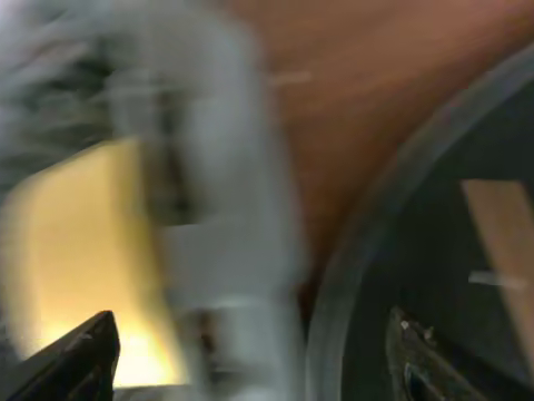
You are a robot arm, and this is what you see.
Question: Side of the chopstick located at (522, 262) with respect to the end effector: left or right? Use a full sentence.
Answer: In the photo, the chopstick located at (522, 262) is found to the right of the gripper.

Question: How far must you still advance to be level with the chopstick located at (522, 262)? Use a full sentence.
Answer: Measured along the approach axis, the fingertips are short of the chopstick located at (522, 262) by 5.7 centimeters.

